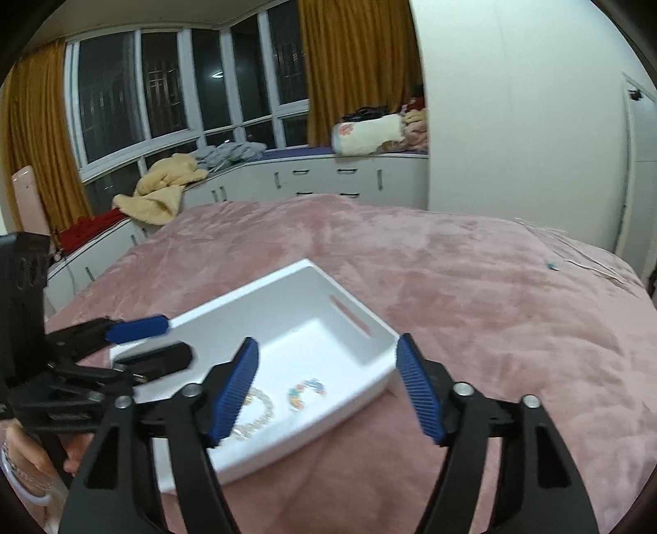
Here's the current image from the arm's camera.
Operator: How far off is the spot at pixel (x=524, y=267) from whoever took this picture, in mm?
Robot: 396
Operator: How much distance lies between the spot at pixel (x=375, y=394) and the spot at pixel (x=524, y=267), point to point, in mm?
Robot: 394
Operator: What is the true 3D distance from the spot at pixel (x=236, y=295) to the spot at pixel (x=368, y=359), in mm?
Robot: 174
